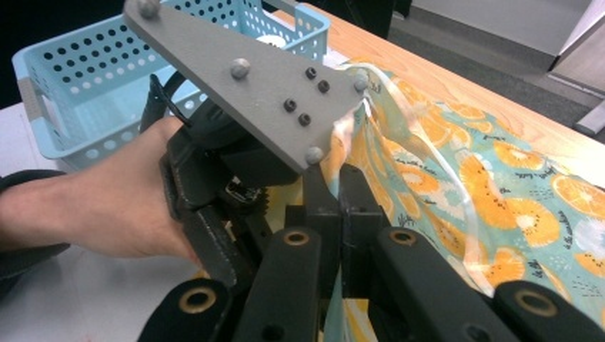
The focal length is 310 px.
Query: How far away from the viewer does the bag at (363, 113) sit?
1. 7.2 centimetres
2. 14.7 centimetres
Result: 2
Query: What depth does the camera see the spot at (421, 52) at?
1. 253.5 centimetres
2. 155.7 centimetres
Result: 2
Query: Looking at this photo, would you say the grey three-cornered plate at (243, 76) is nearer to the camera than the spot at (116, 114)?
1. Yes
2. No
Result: 1
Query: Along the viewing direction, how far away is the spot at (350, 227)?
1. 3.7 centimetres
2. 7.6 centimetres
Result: 2
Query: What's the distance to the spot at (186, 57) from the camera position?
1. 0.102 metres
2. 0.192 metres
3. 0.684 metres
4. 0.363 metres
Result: 1
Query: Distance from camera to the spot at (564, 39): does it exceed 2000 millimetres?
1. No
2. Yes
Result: 1
